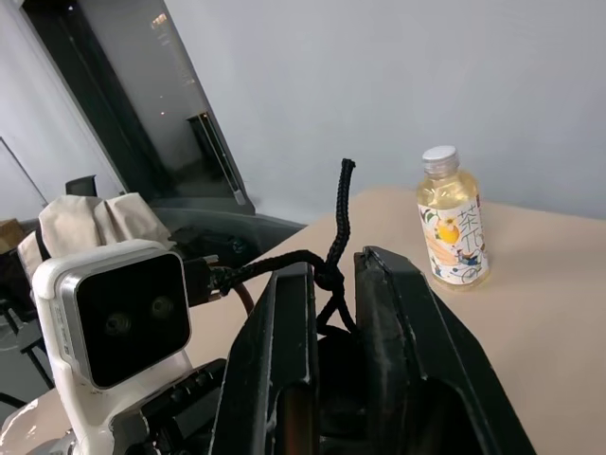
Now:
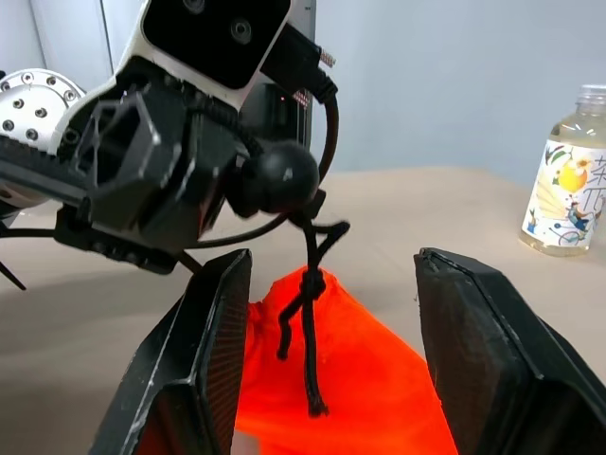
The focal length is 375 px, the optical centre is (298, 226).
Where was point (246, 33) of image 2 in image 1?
moved
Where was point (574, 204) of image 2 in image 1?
[459, 251]
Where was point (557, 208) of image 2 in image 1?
[448, 256]
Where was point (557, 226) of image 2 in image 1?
[455, 270]
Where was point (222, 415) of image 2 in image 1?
on the gripper
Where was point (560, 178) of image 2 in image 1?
[439, 234]
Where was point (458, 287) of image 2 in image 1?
on the gripper
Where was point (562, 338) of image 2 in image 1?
on the gripper
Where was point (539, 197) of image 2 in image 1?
[432, 248]
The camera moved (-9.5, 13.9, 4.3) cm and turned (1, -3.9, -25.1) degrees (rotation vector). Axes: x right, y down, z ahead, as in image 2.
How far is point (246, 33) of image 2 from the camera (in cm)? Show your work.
Same point in image 1: it moved, so can't triangulate
Estimated depth ~ 13.6 cm
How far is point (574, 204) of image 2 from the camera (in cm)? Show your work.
Same point in image 1: (459, 251)
Lens distortion: small
With the camera's turn undone = (459, 251) rotated by (-1, 3.9, 25.1) degrees = (461, 332)
Shift in y = 332 - 204 = 128 px
Pixels from centre = 332 - 226 = 106 px
Depth = (focal length * move down - pixels from centre * move ahead) / shift = (375 * 13.9 - 106 * 4.3) / 128 = (5212.5 - 455.8) / 128 = 4756.7 / 128 = 37.2 cm
